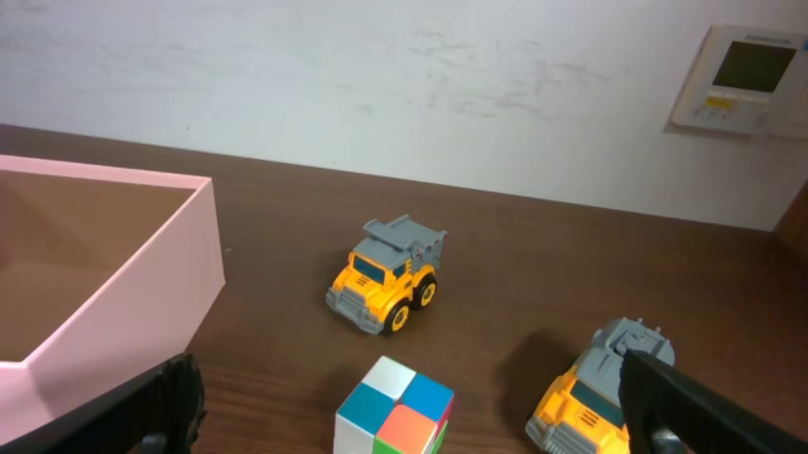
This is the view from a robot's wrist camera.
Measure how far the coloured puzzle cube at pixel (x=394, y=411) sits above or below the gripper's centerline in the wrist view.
down by 0.112m

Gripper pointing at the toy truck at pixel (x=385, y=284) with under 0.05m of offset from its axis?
no

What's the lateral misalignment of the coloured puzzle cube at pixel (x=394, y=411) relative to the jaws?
left by 0.004m

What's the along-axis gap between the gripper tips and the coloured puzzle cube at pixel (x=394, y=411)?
0.087m

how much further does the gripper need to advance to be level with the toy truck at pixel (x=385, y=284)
0.198m

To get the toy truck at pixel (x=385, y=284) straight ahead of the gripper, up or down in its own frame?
down

